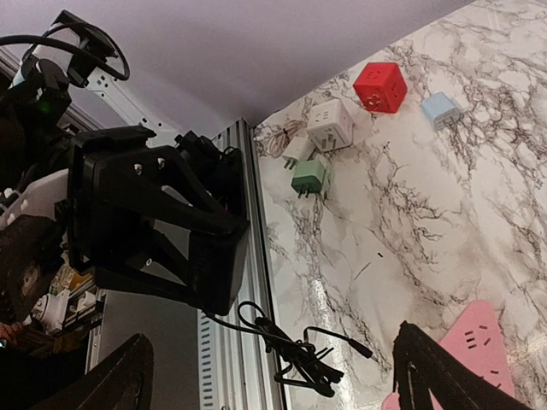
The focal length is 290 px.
the point at (x=341, y=190) → the small blue adapter @ (x=440, y=109) length:
182 mm
the small blue adapter @ (x=440, y=109) distance to camera:
336 mm
the red cube socket @ (x=380, y=85) camera range:
385 mm
point-to-point distance the green adapter @ (x=308, y=177)–the white cube socket @ (x=329, y=124):
84 mm
estimated 3D distance, the red cube socket @ (x=380, y=85) to the point at (x=220, y=338):
436 mm
est. distance the point at (x=236, y=330) to the point at (x=38, y=204):
326 mm
real distance the point at (x=250, y=99) to the point at (x=25, y=173):
581 mm
